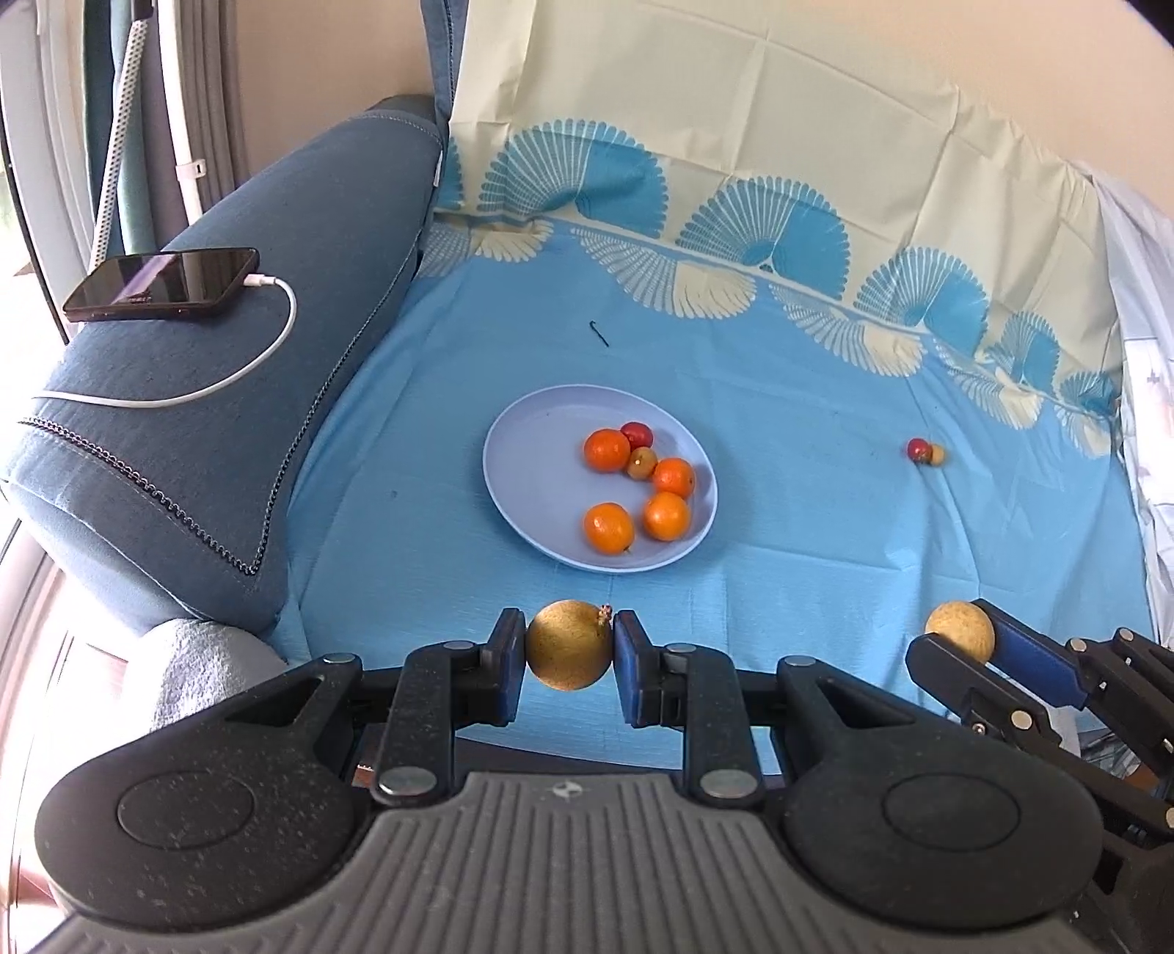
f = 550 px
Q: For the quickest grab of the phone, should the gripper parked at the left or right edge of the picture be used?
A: left
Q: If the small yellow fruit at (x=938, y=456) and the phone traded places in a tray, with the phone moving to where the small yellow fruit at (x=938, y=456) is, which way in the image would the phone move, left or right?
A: right
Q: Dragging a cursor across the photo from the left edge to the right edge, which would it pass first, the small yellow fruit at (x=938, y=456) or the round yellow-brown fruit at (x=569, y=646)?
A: the round yellow-brown fruit
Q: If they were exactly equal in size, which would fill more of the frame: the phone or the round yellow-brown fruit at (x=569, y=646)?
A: the round yellow-brown fruit
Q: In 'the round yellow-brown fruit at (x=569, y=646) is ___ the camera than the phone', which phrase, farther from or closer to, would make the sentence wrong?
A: farther from
